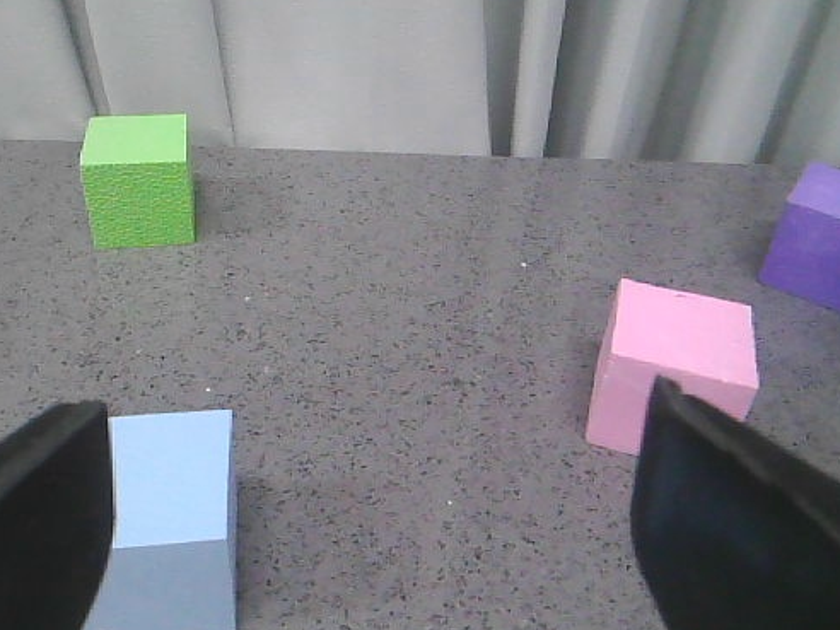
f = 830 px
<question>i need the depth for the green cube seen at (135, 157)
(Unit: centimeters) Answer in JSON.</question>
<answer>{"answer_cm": 49.5}</answer>
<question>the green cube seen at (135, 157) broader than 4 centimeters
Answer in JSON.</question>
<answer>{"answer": true}</answer>
